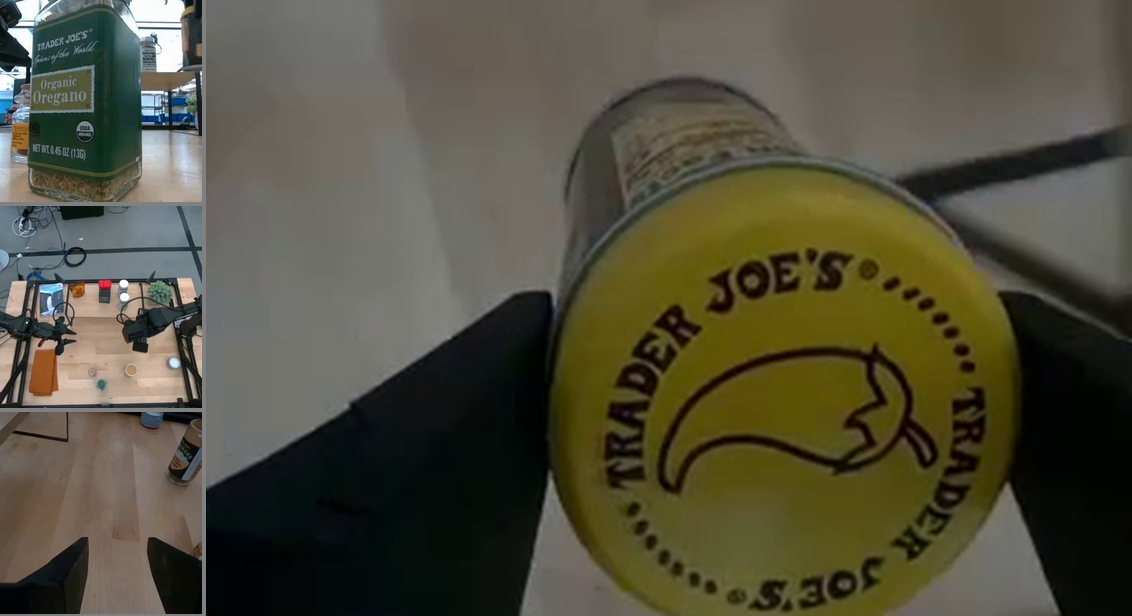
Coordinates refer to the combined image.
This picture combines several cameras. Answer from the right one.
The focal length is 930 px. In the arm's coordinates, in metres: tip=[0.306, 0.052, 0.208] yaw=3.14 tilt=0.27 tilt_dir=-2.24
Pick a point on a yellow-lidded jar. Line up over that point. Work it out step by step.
Yellow-lidded jar: pixel (785, 394)
Going straight down, the gripper lands at: (776, 331)
Error right in the picture ≈ -0.005 m
Error up in the picture ≈ 0.001 m
Picture right, in the arm's axes = (cos(yaw), sin(yaw)) = (cos(3.14), sin(3.14)) = (-1.000, 0.002)
Picture up, in the arm's axes = (-sin(yaw), cos(yaw)) = (-0.002, -1.000)
Move = error right × picture right + error up × picture up = -0.005 × (-1.000, 0.002) + 0.001 × (-0.002, -1.000) = (0.005, -0.001) m
New position = tip + move = (0.306, 0.052) + (0.005, -0.001) = (0.311, 0.051) m
Distance to move = √(0.005² + (-0.001)²) = 0.005 m
Lined up before moving (within 0.02 m)? 0.005 < 0.02, so yes
